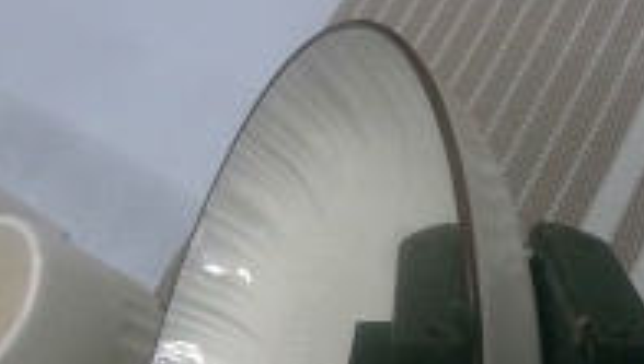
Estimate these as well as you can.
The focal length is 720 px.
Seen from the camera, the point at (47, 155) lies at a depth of 38.2 cm.
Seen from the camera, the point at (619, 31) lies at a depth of 26.8 cm.
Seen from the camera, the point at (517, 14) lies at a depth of 29.3 cm.
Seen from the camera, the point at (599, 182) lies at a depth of 24.3 cm.
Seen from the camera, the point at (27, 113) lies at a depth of 40.5 cm.
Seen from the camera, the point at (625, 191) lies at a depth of 23.7 cm.
